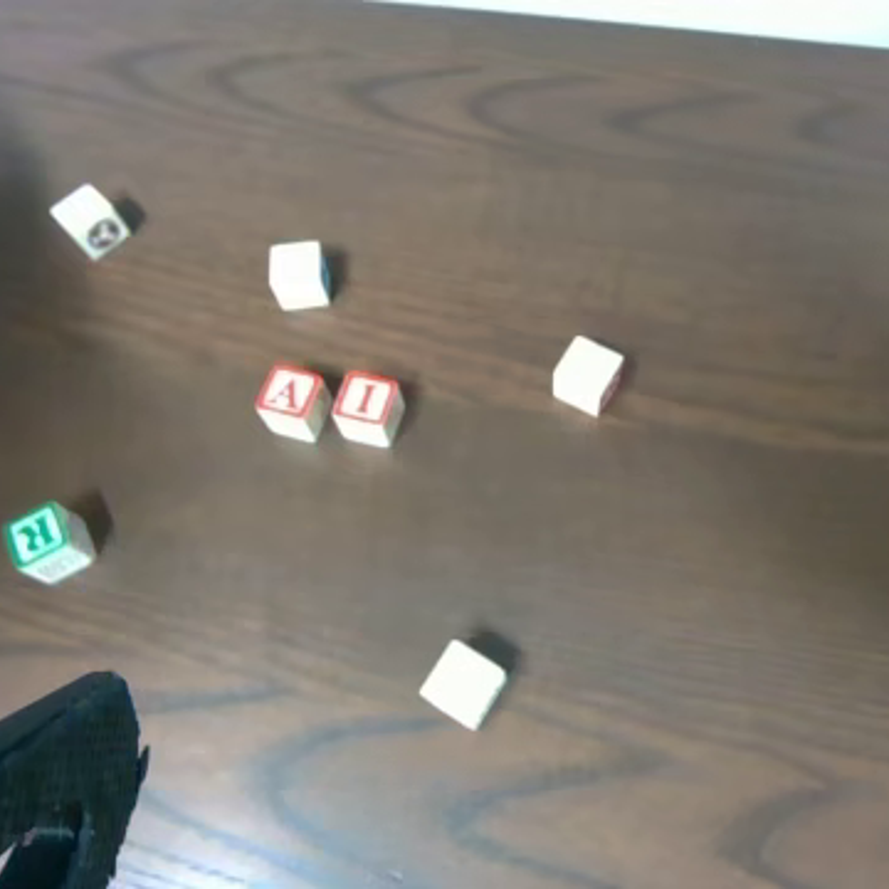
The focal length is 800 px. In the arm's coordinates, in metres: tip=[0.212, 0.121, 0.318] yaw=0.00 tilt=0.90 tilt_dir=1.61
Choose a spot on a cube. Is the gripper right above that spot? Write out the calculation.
Cube: pixel (45, 534)
Where the gripper would land: (552, 820)
Error right in the image ≈ -0.268 m
Error up in the image ≈ 0.136 m
Image right, in the arm's axes = (cos(yaw), sin(yaw)) = (cos(0.00), sin(0.00)) = (1.000, 0.000)
Image up, in the arm's axes = (-sin(yaw), cos(yaw)) = (0.000, 1.000)
Move = error right · image right + error up · image up = -0.268 · (1.000, 0.000) + 0.136 · (0.000, 1.000) = (-0.268, 0.136) m
Goal = tip + move = (0.212, 0.121) + (-0.268, 0.136) = (-0.056, 0.257) m
Distance to move = √((-0.268)² + 0.136²) = 0.301 m
Lined up (within 0.02 m)? 0.301 ≥ 0.02, so no
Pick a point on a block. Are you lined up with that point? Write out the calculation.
Block: pixel (292, 396)
Where the gripper would land: (552, 820)
Error right in the image ≈ -0.143 m
Error up in the image ≈ 0.218 m
Image right, in the arm's axes = (cos(yaw), sin(yaw)) = (cos(0.00), sin(0.00)) = (1.000, 0.000)
Image up, in the arm's axes = (-sin(yaw), cos(yaw)) = (0.000, 1.000)
Move = error right · image right + error up · image up = -0.143 · (1.000, 0.000) + 0.218 · (0.000, 1.000) = (-0.143, 0.218) m
Goal = tip + move = (0.212, 0.121) + (-0.143, 0.218) = (0.069, 0.339) m
Distance to move = √((-0.143)² + 0.218²) = 0.261 m
Lined up (within 0.02 m)? 0.261 ≥ 0.02, so no
